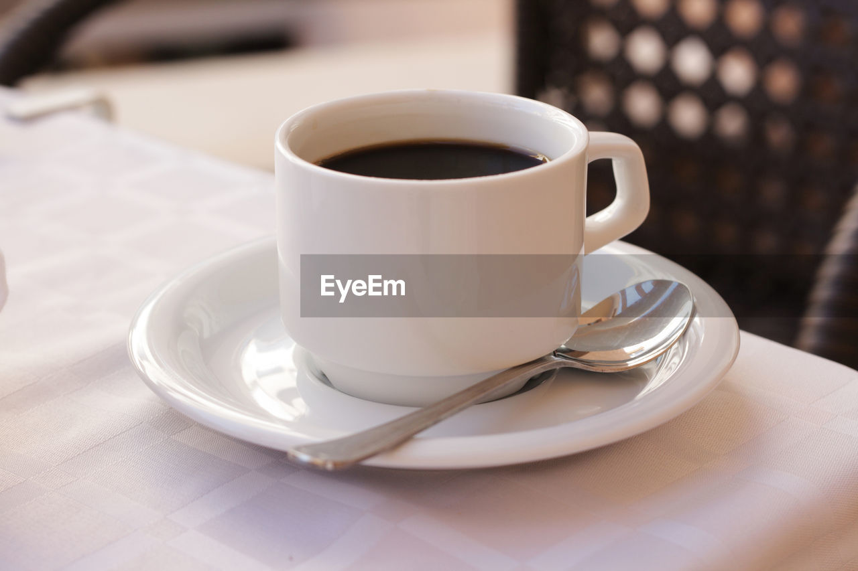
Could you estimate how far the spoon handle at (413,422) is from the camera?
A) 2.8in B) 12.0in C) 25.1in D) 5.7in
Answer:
B
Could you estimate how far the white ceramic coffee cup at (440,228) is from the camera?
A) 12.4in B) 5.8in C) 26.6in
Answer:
A
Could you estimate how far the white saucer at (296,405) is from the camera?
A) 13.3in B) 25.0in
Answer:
A
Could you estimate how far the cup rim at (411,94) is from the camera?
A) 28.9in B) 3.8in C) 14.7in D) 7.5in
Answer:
C
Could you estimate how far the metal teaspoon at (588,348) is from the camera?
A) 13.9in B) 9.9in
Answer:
A
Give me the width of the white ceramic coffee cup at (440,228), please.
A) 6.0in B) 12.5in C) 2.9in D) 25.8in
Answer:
C
